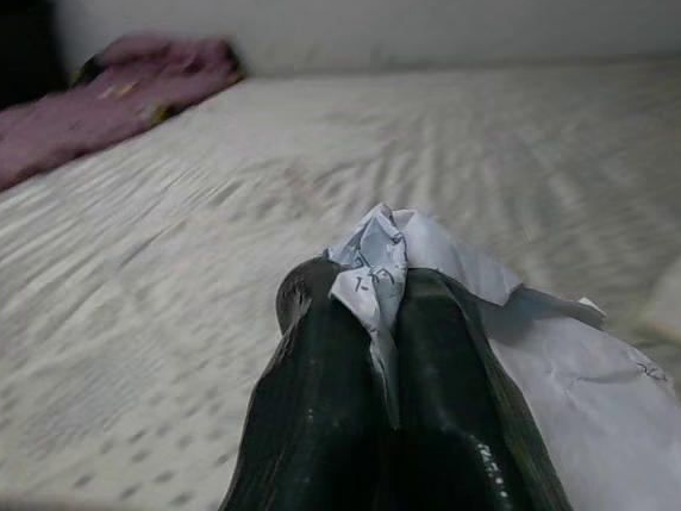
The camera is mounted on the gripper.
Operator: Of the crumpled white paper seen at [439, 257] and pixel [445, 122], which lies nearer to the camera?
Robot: the crumpled white paper seen at [439, 257]
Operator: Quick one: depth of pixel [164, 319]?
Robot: 357mm
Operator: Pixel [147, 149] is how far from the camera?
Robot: 819mm
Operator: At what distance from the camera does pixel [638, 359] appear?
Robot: 122mm
